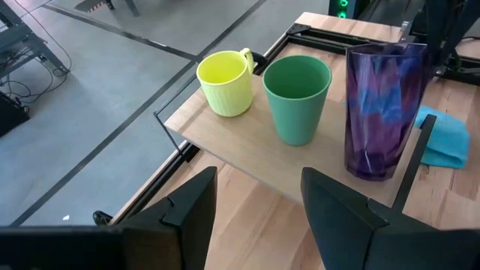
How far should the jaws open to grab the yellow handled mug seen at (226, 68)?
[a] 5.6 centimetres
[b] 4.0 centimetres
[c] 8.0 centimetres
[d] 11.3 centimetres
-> c
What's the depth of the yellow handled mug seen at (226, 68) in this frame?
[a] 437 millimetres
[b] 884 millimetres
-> a
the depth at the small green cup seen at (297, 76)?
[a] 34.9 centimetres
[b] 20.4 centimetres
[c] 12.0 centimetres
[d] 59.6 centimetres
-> a
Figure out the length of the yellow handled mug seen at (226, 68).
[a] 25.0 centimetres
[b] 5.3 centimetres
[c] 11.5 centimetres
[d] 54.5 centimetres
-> c
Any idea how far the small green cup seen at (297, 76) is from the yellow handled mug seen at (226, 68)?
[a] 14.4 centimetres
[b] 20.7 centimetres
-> a
